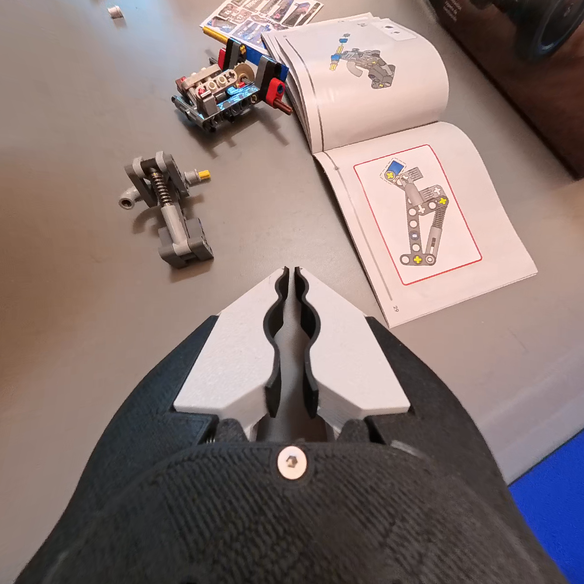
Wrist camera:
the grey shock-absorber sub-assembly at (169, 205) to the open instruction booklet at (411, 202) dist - 5.9 inches
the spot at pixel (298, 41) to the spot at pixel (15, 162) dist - 9.2 inches
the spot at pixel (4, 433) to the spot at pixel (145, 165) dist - 6.3 inches
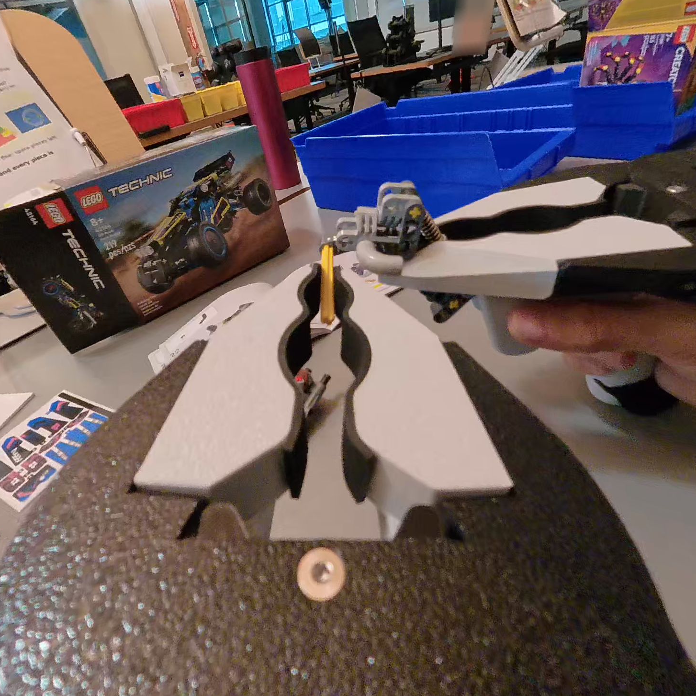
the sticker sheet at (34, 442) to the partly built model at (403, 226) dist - 12.2 inches
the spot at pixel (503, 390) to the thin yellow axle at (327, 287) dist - 2.6 inches
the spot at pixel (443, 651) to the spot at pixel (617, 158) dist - 28.0 inches
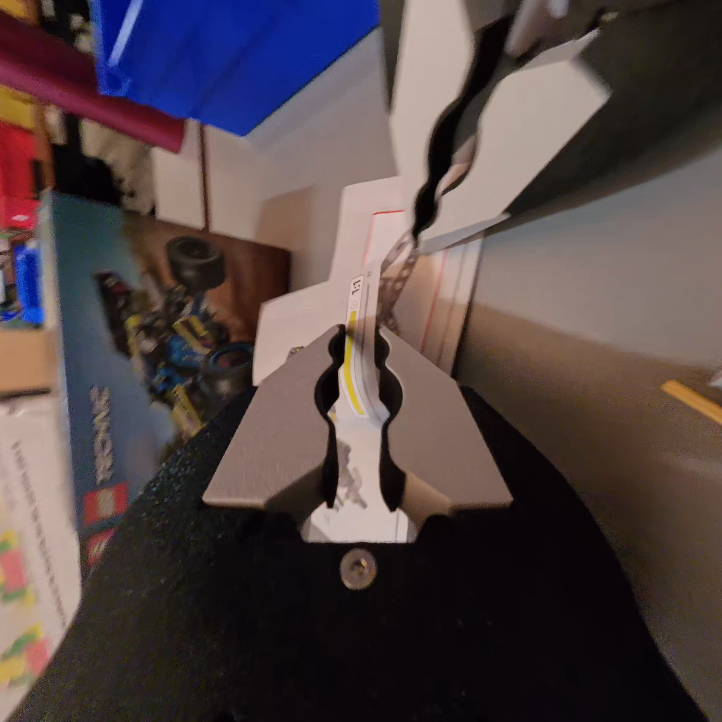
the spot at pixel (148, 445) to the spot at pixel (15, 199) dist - 60.4 inches
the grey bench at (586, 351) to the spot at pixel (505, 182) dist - 3.1 inches
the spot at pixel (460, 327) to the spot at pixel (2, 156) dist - 67.2 inches
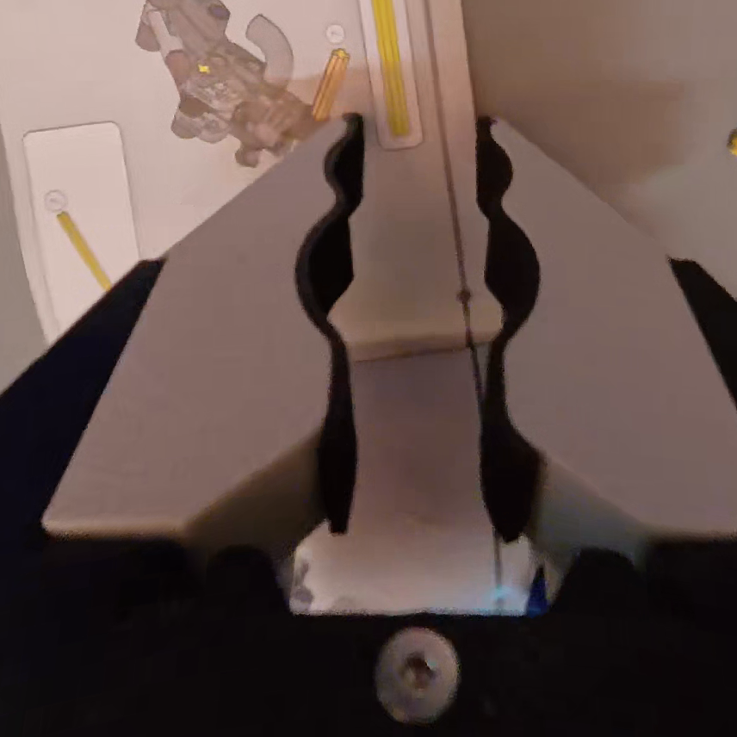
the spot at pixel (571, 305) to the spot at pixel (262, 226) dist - 1.8 inches
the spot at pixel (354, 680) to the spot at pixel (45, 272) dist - 5.1 inches
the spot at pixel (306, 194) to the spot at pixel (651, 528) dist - 2.7 inches
